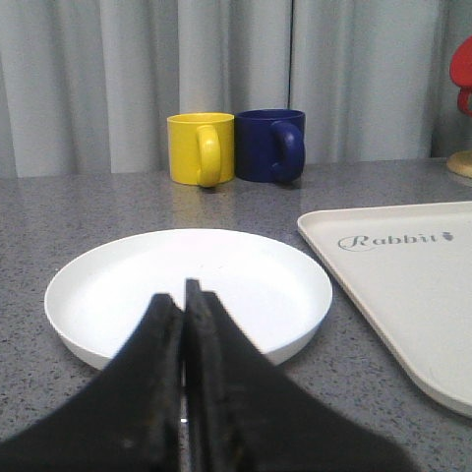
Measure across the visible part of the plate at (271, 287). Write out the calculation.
Physical span ≈ 17.8 cm
Edges: (45, 301), (331, 293)
Span in pixels = √((331 − 45)² + (301 − 293)²) = 286 px
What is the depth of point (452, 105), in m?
0.681
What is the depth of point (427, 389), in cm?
22.8
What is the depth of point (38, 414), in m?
0.237
